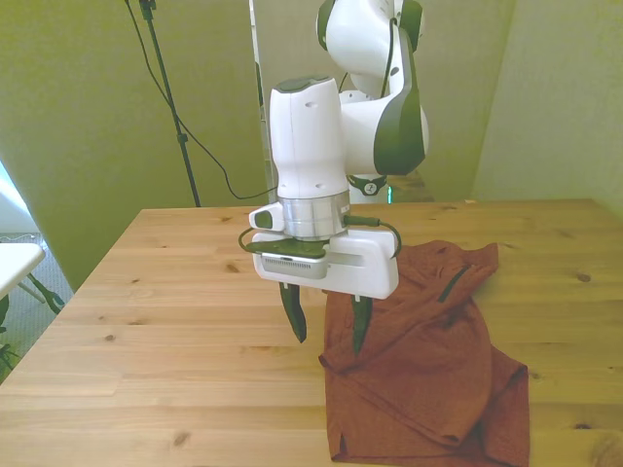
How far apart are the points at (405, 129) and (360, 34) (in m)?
0.214
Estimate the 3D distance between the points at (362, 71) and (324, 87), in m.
0.245
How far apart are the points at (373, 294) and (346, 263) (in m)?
0.048
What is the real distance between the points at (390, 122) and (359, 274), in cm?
18.5
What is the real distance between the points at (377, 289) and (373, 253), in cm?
4.4
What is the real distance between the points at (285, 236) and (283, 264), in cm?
4.3
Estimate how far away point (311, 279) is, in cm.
49.6
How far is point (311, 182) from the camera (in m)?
0.431
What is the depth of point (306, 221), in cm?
44.3
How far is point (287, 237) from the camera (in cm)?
49.3
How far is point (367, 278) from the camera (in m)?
0.450
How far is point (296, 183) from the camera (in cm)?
43.5
